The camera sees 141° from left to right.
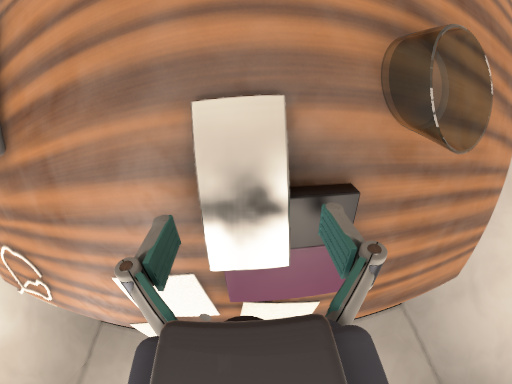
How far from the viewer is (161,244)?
4.15 inches

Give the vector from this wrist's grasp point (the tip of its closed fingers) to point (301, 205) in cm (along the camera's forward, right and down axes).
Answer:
(1.1, 3.8, -1.2)

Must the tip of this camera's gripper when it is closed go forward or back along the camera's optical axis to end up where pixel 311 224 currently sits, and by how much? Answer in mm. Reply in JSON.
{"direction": "forward", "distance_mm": 19}

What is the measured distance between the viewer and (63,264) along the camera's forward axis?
0.197m

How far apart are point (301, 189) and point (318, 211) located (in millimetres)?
21

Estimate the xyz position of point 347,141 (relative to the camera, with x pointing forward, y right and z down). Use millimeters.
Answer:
(143, 69, -38)

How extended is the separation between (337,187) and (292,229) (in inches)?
1.87

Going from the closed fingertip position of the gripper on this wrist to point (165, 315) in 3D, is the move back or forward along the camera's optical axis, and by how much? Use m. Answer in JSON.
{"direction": "back", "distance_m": 0.070}

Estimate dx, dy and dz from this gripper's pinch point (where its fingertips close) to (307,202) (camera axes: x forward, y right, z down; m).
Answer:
(0.010, 0.042, -0.014)

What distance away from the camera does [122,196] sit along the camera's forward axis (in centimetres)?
15.4

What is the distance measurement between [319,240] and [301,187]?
0.048 m

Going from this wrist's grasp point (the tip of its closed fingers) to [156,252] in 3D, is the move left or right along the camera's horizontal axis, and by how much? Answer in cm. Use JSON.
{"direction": "left", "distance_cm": 4.7}

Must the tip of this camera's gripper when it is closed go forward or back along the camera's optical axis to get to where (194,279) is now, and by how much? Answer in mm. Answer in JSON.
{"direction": "forward", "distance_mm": 65}

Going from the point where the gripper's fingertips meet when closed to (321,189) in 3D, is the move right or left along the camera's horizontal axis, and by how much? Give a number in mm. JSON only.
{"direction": "right", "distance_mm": 54}

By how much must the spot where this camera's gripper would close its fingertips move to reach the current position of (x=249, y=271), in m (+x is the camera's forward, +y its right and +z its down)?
(0.045, -0.001, 0.051)

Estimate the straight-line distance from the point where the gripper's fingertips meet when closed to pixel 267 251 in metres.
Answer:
0.025

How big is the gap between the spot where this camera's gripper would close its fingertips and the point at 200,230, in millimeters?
59

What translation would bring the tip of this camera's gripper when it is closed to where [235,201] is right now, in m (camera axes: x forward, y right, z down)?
(-0.002, -0.008, -0.015)

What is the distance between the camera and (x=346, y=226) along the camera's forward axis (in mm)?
106

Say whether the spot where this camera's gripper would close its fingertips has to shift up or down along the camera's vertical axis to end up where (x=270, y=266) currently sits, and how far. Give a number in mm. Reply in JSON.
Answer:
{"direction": "down", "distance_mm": 33}
